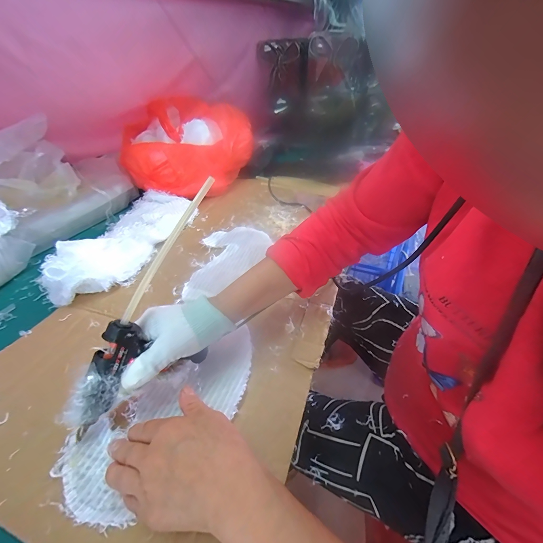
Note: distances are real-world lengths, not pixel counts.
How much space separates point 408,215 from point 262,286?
167 millimetres

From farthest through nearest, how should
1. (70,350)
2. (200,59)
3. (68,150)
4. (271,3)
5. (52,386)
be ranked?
(271,3) → (200,59) → (68,150) → (70,350) → (52,386)

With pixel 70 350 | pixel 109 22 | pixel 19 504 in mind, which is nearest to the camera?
pixel 19 504

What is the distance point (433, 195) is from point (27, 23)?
2.244 ft

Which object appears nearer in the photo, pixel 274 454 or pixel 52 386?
pixel 274 454

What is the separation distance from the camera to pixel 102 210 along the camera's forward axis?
2.200ft

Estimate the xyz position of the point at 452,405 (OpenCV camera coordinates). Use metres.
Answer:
(0.166, 0.122, 0.248)

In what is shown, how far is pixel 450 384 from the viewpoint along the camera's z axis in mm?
237

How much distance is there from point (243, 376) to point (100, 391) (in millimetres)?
136

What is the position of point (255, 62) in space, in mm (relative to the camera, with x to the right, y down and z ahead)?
(-63, -822, 1065)

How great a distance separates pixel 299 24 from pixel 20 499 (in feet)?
6.066

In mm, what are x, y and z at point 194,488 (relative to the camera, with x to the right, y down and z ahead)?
(-53, 149, 186)

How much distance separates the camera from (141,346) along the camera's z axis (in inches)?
10.23

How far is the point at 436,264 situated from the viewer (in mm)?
216

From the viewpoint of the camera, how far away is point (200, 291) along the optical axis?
0.431 m

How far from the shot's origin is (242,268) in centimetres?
47.2

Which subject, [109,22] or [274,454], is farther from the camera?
[109,22]

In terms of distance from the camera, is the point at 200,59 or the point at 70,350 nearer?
the point at 70,350

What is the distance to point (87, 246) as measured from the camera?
477 mm

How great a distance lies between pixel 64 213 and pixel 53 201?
0.029 metres

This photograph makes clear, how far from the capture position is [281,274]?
1.021ft

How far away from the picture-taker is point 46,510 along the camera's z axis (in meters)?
0.223

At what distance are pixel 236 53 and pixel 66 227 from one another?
0.831 meters
